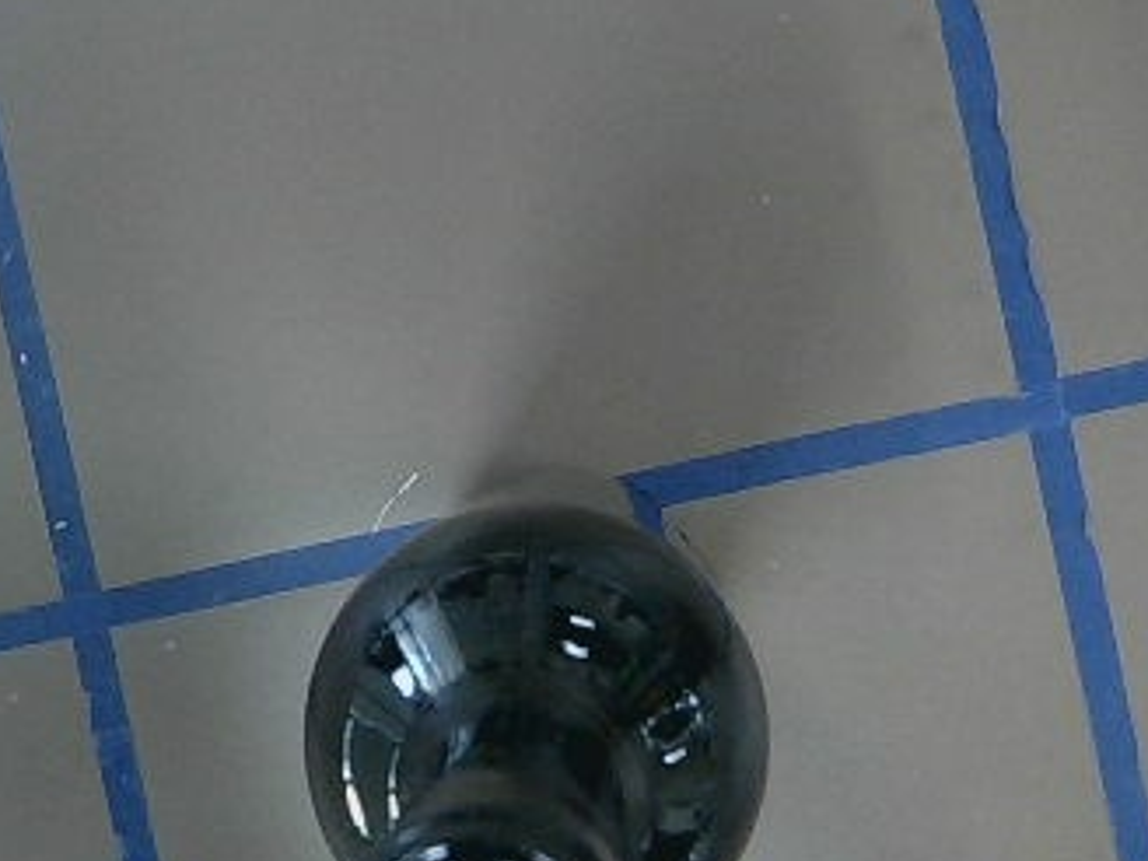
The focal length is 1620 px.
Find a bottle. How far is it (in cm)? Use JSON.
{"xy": [596, 722], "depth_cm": 22.2}
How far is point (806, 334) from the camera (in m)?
0.389
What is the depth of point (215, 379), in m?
0.405
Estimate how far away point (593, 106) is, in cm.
39.3
